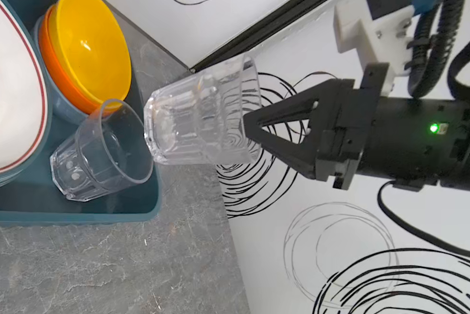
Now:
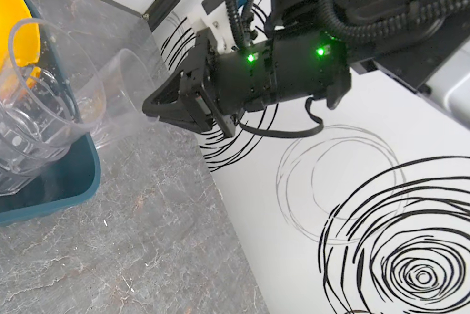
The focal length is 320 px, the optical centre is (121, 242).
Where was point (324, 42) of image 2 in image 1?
moved
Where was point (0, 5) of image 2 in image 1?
[107, 42]
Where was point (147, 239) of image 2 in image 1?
[175, 265]
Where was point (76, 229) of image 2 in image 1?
[124, 242]
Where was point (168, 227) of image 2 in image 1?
[192, 259]
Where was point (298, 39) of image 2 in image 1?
moved
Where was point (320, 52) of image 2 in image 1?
moved
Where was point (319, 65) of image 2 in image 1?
moved
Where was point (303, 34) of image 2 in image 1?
moved
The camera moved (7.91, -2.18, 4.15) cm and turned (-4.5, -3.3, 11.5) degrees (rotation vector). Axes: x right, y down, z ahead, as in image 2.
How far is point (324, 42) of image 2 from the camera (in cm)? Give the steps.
Match in image 1: it moved, so can't triangulate
Depth ≈ 27.2 cm
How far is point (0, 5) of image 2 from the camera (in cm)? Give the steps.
Match in image 1: (107, 42)
Lens distortion: small, but non-square pixels can throw off triangulation
Depth ≈ 32.0 cm
